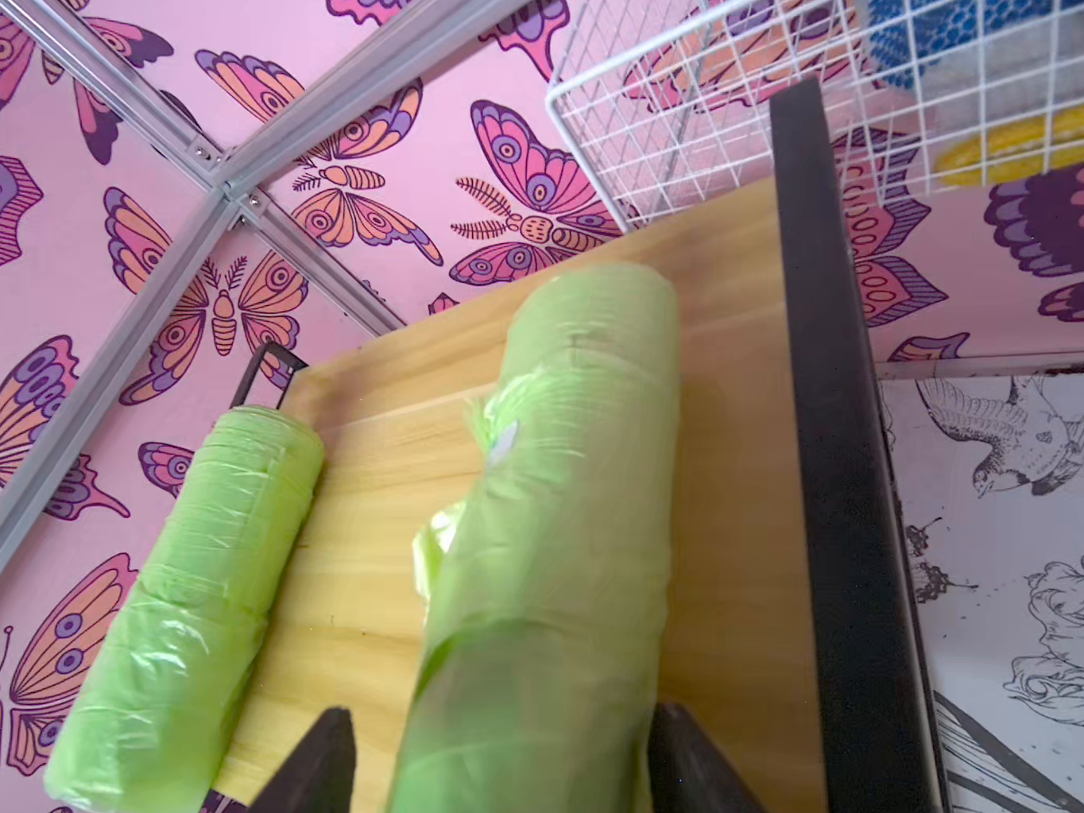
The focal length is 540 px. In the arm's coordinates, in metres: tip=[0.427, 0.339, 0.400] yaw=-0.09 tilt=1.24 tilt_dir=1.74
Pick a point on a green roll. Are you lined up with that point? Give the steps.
Green roll: pixel (144, 734)
Spot straight below the gripper: (502, 738)
Error right in the image ~ -0.145 m
Error up in the image ~ 0.017 m
Image right, in the arm's axes = (cos(yaw), sin(yaw)) = (cos(-0.09), sin(-0.09)) = (0.996, -0.090)
Image up, in the arm's axes = (-sin(yaw), cos(yaw)) = (0.090, 0.996)
Move = error right * image right + error up * image up = -0.145 * (0.996, -0.090) + 0.017 * (0.090, 0.996) = (-0.143, 0.030) m
Goal = tip + move = (0.427, 0.339) + (-0.143, 0.030) = (0.284, 0.369) m
Distance to move = sqrt((-0.143)**2 + 0.030**2) = 0.146 m
Lined up (within 0.02 m)? 0.146 >= 0.02, so no
